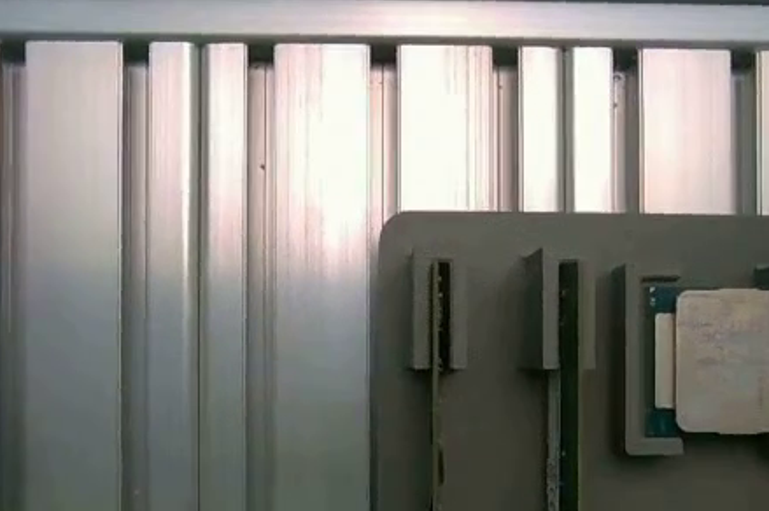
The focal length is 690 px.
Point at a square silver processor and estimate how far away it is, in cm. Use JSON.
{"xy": [743, 338], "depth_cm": 20.4}
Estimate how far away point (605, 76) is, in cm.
22.6
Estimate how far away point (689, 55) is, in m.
0.226
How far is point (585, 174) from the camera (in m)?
0.225
